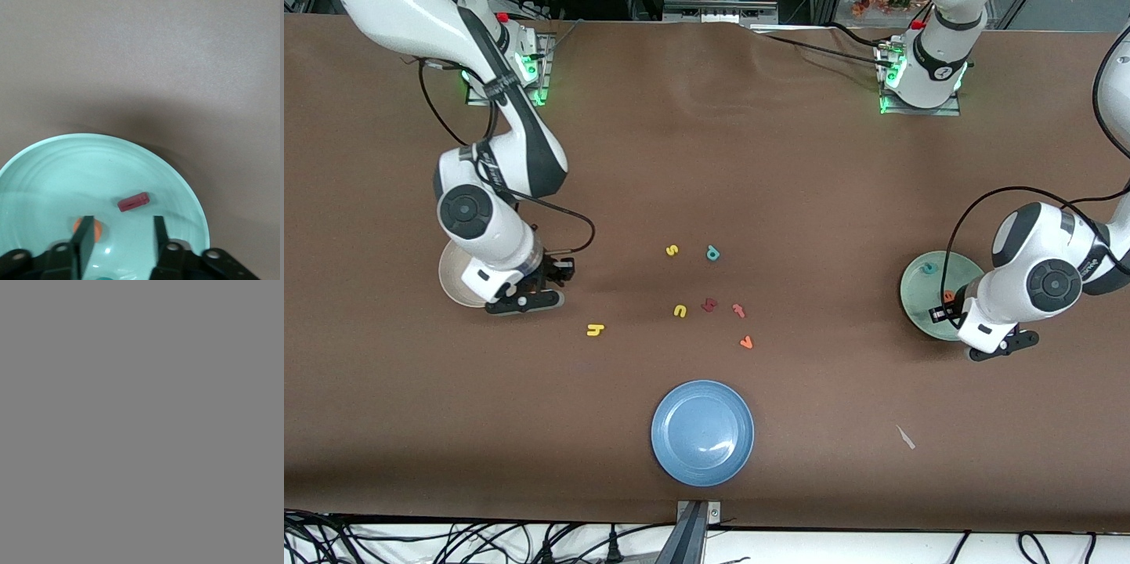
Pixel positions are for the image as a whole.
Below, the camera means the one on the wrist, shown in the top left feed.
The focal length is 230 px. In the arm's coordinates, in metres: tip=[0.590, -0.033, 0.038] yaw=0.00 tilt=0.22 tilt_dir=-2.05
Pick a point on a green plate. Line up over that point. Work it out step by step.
Green plate: at (36, 186)
Going straight down, the gripper lands at: (129, 201)
Offset right in the picture ≈ -0.085 m
Offset up in the picture ≈ 0.012 m
Picture right, in the arm's axes = (cos(yaw), sin(yaw)) = (cos(0.00), sin(0.00)) = (1.000, 0.000)
Picture up, in the arm's axes = (-sin(yaw), cos(yaw)) = (0.000, 1.000)
Move = offset right × picture right + offset up × picture up = -0.085 × (1.000, 0.000) + 0.012 × (0.000, 1.000) = (-0.085, 0.012) m
Goal = tip + move = (0.590, -0.033) + (-0.085, 0.012) = (0.505, -0.021) m
Distance to move = √((-0.085)² + 0.012²) = 0.086 m
Already lined up (within 0.02 m)? 0.086 ≥ 0.02, so no
